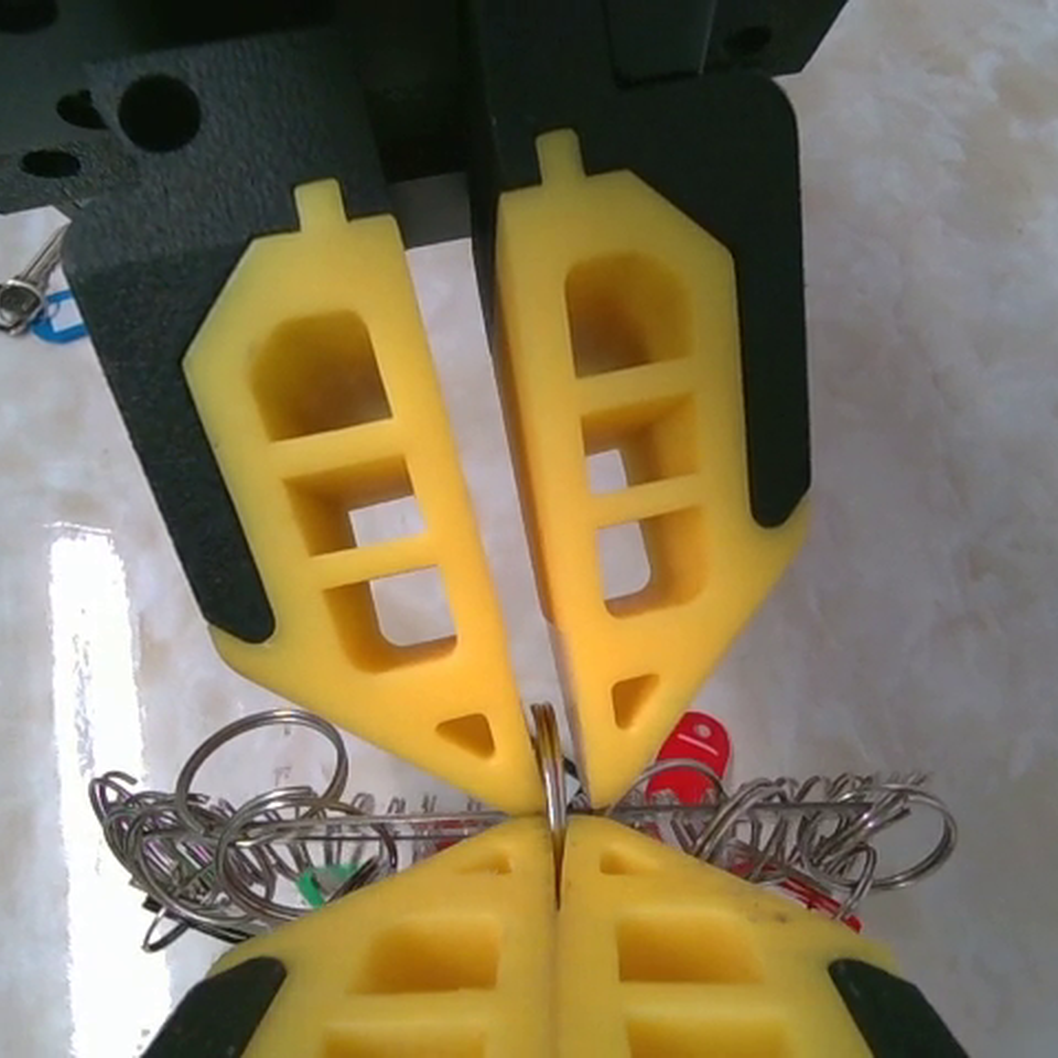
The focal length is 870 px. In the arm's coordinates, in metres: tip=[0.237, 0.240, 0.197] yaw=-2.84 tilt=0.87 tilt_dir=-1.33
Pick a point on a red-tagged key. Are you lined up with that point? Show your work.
Red-tagged key: pixel (699, 739)
Going straight down, the gripper lands at: (511, 900)
Error right in the picture ≈ 0.061 m
Error up in the picture ≈ 0.049 m
Picture right, in the arm's axes = (cos(yaw), sin(yaw)) = (cos(-2.84), sin(-2.84)) = (-0.955, -0.297)
Picture up, in the arm's axes = (-sin(yaw), cos(yaw)) = (0.297, -0.955)
Move = error right × picture right + error up × picture up = 0.061 × (-0.955, -0.297) + 0.049 × (0.297, -0.955) = (-0.044, -0.065) m
Goal = tip + move = (0.237, 0.240) + (-0.044, -0.065) = (0.193, 0.175) m
Length of the move = √((-0.044)² + (-0.065)²) = 0.078 m
Lined up (within 0.02 m)? 0.078 ≥ 0.02, so no
